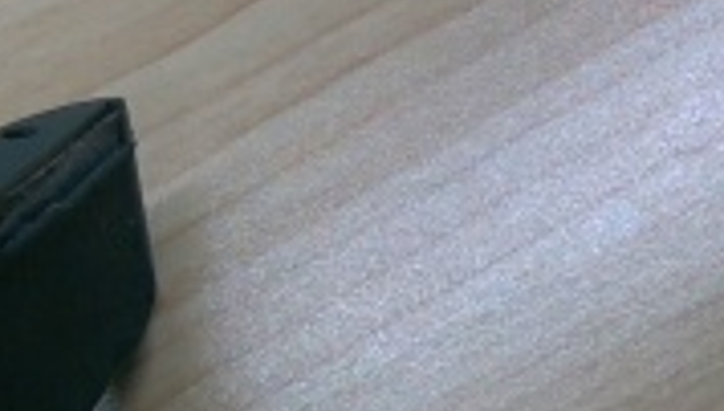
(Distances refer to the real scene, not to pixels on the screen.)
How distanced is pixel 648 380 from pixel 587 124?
0.031m

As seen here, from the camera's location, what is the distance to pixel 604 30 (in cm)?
10.7

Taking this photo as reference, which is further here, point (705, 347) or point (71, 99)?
point (71, 99)

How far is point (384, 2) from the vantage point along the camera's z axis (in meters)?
0.113

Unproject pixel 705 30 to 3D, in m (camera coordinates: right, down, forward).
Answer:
(0.043, -0.022, 0.105)

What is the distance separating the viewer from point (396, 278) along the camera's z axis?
101 mm

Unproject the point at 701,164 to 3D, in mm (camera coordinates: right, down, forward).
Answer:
(40, -5, 100)

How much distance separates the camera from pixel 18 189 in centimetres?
7.5

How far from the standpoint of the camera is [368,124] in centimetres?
10.7

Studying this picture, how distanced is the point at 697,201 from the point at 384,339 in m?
0.039

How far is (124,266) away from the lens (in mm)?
88

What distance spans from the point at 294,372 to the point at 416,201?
0.023 m

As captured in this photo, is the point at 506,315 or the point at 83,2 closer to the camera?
the point at 506,315

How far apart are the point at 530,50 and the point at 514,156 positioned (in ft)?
0.047

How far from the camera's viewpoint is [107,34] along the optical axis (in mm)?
116

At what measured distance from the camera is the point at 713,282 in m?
0.095

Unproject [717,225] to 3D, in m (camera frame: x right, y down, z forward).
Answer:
(0.041, 0.002, 0.097)

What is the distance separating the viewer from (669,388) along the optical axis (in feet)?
0.303
